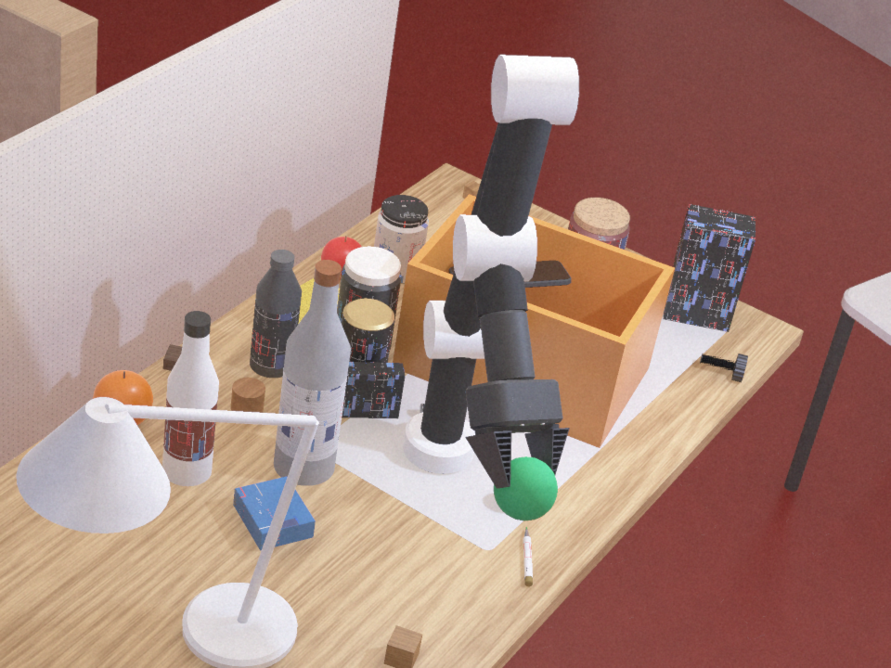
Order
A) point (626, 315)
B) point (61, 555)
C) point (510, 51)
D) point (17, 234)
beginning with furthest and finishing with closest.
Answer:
1. point (510, 51)
2. point (626, 315)
3. point (17, 234)
4. point (61, 555)

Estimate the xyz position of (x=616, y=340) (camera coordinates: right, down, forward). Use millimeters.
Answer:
(213, 7, 2280)

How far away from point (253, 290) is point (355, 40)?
0.412 metres

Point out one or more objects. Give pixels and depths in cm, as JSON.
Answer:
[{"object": "box", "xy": [262, 509], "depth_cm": 215.5}, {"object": "cylinder", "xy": [248, 395], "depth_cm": 231.0}]

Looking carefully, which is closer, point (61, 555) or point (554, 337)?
point (61, 555)

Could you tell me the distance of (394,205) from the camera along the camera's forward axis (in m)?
2.562

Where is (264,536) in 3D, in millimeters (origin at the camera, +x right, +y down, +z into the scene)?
(-209, 235, 2128)

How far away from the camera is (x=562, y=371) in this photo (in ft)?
7.662

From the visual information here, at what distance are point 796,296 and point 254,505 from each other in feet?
7.292

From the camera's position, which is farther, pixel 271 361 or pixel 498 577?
pixel 271 361

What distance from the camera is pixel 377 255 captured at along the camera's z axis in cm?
240.6

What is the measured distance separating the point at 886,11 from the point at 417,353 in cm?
306.0

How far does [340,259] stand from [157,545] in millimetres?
586

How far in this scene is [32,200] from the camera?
88.19 inches

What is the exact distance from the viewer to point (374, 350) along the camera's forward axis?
2.334 m

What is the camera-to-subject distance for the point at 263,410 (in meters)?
2.341

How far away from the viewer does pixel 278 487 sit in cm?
219.0

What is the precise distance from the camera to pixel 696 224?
253.7cm
